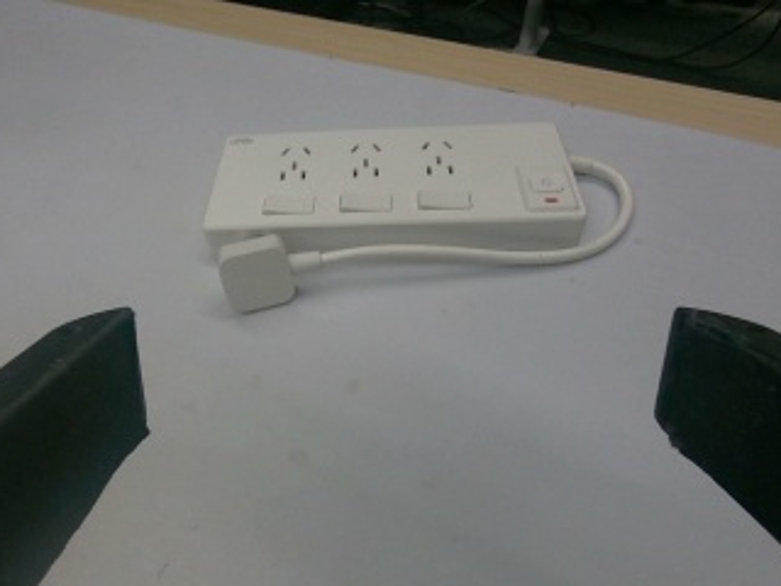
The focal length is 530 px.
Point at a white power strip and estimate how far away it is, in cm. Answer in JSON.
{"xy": [450, 191], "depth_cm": 29.7}
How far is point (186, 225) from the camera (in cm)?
33.4
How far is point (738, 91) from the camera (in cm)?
140.2
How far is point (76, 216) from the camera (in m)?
0.347
